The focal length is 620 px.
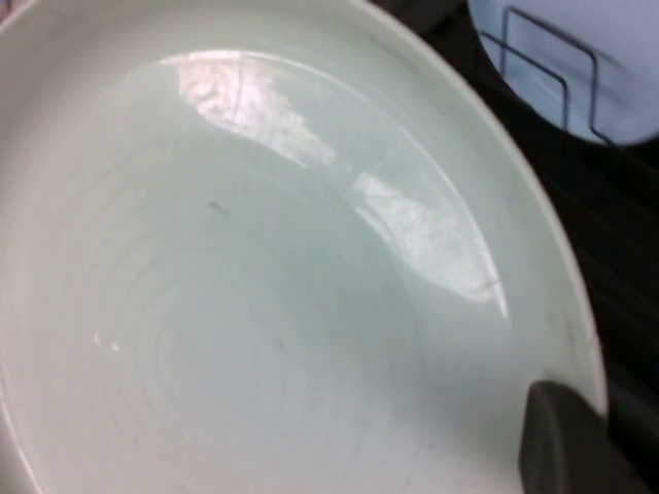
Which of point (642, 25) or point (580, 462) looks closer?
point (580, 462)

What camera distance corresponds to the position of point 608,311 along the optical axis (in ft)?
1.446

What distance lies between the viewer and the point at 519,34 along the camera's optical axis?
483mm

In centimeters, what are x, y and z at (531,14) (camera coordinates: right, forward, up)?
(14.9, 46.1, 18.0)

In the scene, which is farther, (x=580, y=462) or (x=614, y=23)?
(x=614, y=23)

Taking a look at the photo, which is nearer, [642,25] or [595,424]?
[595,424]

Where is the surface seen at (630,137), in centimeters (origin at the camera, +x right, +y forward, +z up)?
(21.9, 45.5, 8.9)

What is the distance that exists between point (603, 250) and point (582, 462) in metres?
0.406

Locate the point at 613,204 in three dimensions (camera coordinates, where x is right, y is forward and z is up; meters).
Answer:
(0.213, 0.471, 0.042)

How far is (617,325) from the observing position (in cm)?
43.9

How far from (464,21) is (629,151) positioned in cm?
20.6

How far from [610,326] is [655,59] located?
180mm

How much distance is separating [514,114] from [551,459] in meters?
0.477

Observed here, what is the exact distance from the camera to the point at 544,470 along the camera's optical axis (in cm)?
10.1

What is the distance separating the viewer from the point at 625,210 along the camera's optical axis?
1.529 feet

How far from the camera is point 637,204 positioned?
466 mm

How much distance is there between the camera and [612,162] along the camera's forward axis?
0.483m

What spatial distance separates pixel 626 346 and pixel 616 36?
20.9 cm

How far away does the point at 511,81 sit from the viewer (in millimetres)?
517

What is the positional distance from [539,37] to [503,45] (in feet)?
0.113

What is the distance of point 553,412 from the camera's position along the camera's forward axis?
3.98 inches
